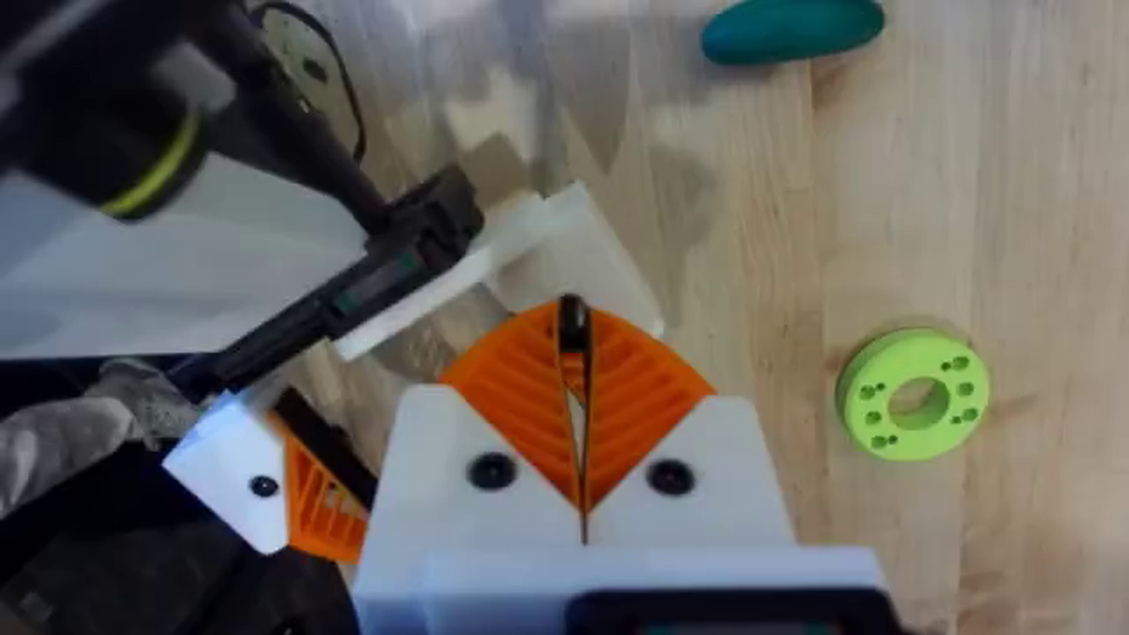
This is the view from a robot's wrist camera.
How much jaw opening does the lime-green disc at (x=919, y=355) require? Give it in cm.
Best guess: 9.1 centimeters.

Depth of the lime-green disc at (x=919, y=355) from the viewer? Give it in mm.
The lime-green disc at (x=919, y=355) sits about 388 millimeters away.

